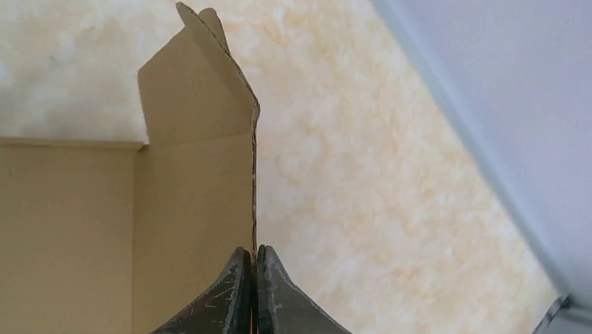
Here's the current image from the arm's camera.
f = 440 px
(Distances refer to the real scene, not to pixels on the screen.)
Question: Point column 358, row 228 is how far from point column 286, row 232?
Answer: Around 8.9 cm.

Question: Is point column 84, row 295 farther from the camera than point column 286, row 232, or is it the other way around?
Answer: Point column 286, row 232.

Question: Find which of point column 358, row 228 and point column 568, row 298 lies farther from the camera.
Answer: Point column 568, row 298.

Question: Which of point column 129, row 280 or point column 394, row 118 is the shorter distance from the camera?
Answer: Point column 129, row 280.

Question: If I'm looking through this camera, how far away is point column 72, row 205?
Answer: Around 36.4 cm.

